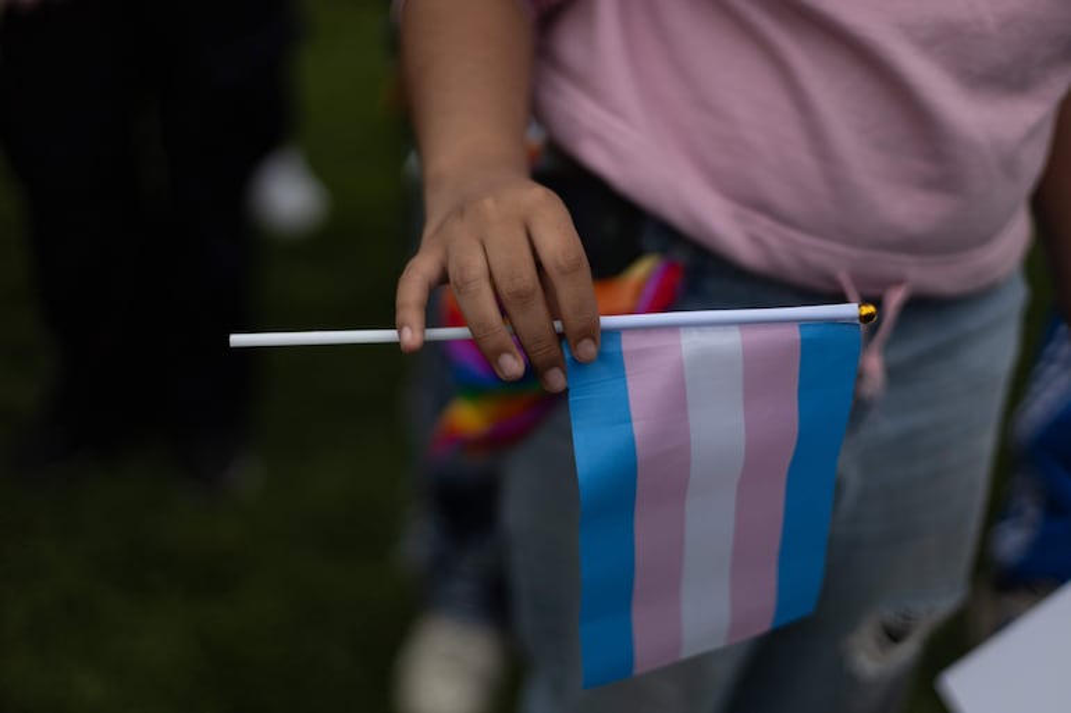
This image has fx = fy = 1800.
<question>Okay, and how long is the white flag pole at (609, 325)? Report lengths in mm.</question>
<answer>It's about 290 millimeters long.</answer>
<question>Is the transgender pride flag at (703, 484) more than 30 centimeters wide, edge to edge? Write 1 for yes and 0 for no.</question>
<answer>0</answer>
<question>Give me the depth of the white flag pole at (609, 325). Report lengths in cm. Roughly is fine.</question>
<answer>That's 81 centimeters.</answer>
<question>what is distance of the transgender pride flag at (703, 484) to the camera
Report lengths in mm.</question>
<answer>865 millimeters or so.</answer>
